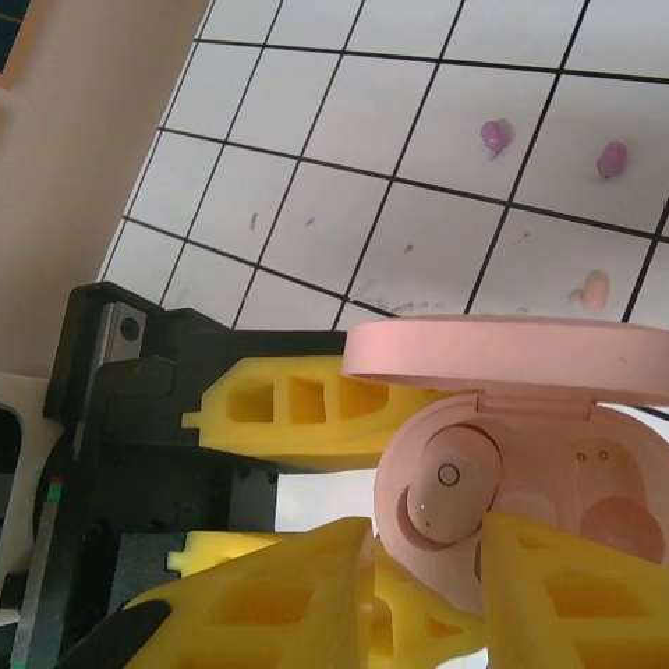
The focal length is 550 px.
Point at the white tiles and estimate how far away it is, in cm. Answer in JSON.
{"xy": [318, 173], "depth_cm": 46.2}
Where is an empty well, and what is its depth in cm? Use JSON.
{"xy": [625, 520], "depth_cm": 9.9}
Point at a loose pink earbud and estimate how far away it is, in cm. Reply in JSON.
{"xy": [594, 290], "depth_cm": 34.3}
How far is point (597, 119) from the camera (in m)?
0.36
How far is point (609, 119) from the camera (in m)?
0.36
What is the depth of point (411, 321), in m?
0.08
